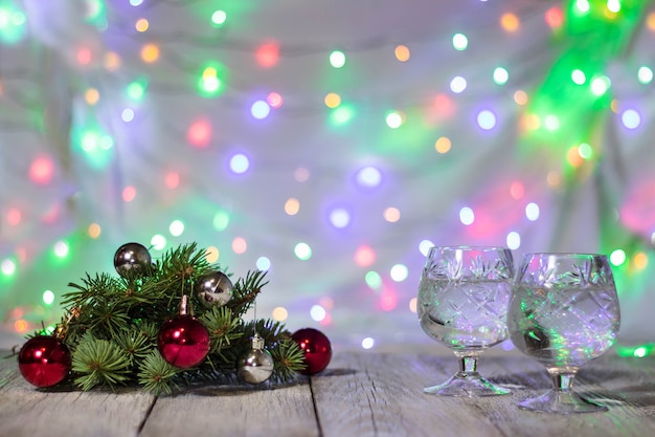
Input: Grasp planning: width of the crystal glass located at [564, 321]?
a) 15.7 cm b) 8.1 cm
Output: b
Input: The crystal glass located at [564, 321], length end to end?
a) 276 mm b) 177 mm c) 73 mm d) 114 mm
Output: d
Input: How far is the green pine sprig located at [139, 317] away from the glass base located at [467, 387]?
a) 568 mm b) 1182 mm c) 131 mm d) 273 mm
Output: d
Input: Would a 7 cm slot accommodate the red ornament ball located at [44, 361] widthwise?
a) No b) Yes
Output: b
